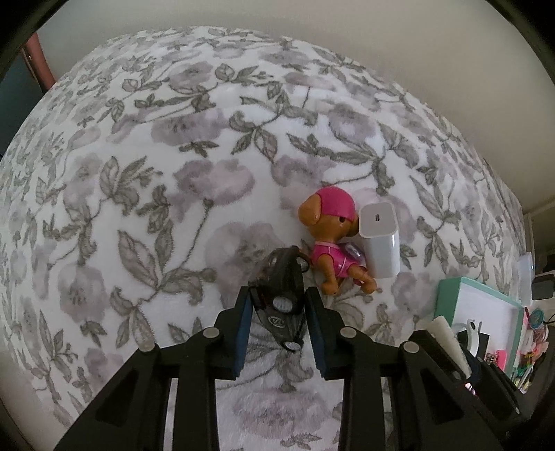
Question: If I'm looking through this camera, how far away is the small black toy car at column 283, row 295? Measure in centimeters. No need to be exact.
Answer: about 10 centimeters

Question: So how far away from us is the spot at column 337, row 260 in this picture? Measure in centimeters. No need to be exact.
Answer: about 14 centimeters

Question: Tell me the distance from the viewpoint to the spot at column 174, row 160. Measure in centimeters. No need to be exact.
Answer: about 17 centimeters

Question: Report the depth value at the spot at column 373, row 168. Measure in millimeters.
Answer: about 192 millimeters

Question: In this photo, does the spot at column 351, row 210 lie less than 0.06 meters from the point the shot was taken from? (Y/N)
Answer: N

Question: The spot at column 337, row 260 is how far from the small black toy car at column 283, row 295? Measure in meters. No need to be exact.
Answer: about 0.06 meters

